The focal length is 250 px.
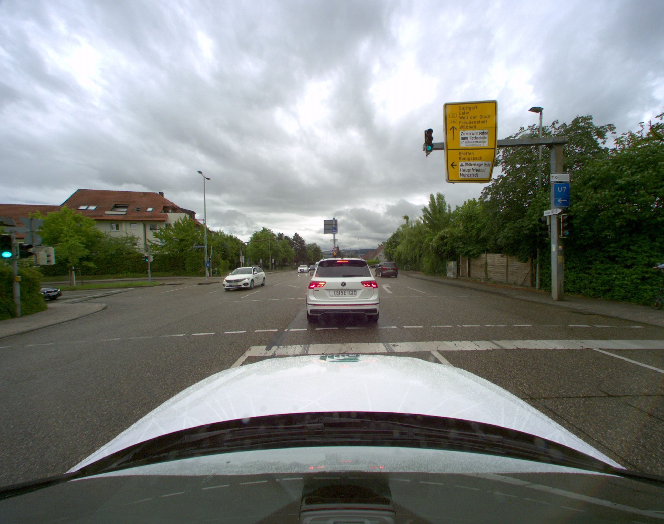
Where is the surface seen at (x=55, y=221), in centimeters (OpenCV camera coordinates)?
(-3601, -487, 3181)

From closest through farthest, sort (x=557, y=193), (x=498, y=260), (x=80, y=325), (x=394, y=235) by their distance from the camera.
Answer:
1. (x=80, y=325)
2. (x=557, y=193)
3. (x=498, y=260)
4. (x=394, y=235)

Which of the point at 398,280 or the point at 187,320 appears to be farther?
the point at 398,280

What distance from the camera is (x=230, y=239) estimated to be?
222 feet

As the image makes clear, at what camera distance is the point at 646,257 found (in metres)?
8.19

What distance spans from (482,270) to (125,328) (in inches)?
750

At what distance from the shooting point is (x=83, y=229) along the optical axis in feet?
105

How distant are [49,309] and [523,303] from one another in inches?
776

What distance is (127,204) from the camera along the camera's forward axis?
4115 cm

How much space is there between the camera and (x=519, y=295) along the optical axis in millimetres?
11153

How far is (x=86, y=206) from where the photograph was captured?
128ft

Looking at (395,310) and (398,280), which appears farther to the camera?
(398,280)

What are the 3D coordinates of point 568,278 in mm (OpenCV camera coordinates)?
(9852, 753, 10557)

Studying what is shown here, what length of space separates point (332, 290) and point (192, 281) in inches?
1120

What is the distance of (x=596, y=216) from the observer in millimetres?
8552

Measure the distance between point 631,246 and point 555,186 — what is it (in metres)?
3.03

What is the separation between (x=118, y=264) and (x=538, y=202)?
44.4 metres

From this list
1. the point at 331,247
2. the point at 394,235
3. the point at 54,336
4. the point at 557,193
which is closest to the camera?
the point at 54,336

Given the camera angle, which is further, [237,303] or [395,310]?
[237,303]

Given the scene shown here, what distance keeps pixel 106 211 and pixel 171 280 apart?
754 inches

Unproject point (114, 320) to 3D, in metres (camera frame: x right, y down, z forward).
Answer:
(-7.10, 1.88, 7.93)

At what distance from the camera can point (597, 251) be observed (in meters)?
9.40

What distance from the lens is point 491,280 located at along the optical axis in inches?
641
